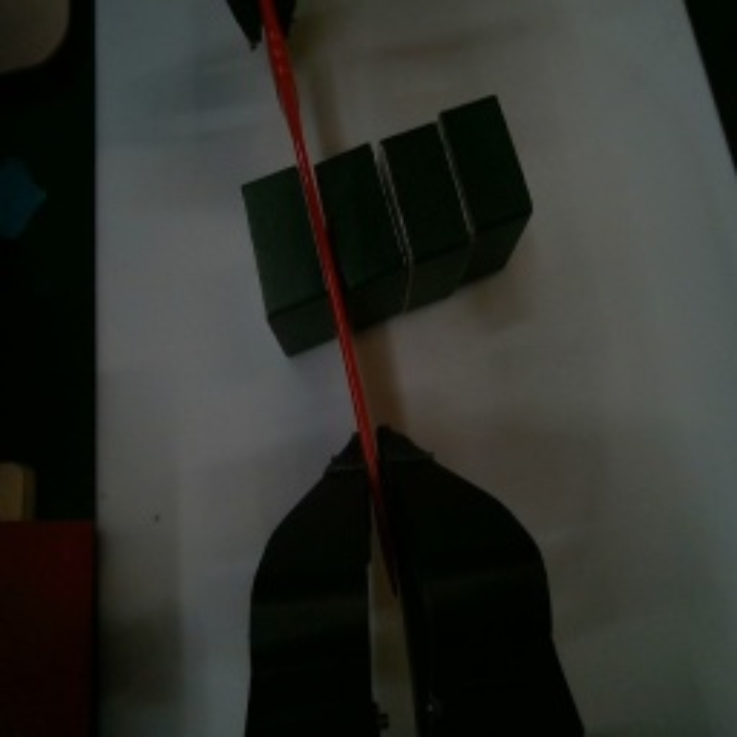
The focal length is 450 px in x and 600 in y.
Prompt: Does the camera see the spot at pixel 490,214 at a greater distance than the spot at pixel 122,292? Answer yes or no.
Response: No

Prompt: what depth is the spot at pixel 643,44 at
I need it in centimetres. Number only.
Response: 17.8

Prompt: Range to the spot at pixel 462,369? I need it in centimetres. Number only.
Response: 15.7

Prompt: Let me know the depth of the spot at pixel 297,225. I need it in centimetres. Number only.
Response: 12.9

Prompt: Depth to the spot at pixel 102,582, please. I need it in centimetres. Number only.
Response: 14.7

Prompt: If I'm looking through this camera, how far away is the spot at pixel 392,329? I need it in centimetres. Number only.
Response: 16.0

